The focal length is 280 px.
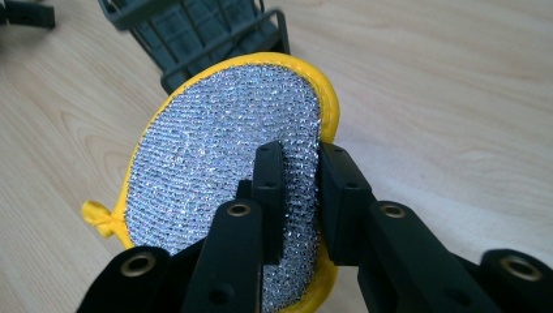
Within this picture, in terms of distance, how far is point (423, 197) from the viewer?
0.585ft

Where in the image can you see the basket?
[196, 33]

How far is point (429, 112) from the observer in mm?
200

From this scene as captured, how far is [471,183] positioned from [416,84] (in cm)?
8.1

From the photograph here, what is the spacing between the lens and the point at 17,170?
0.25 metres

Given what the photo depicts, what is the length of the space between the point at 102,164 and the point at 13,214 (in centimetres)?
8.1

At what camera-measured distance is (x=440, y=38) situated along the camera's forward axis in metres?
0.22

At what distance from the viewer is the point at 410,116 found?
0.20m

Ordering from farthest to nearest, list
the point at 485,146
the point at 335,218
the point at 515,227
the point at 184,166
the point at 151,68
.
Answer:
the point at 151,68
the point at 485,146
the point at 515,227
the point at 184,166
the point at 335,218

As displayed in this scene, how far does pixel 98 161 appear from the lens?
9.20 inches

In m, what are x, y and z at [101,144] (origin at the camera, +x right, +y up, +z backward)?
(-0.149, 0.010, -0.241)

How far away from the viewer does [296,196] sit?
92 millimetres

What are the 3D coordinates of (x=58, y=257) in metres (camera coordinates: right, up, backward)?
(-0.159, -0.074, -0.206)

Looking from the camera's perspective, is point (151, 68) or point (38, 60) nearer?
point (151, 68)

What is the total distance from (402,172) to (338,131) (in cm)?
5.2

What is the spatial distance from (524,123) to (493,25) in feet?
0.29

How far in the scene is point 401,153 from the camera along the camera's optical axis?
0.19 metres

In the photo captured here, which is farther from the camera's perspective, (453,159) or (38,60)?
(38,60)
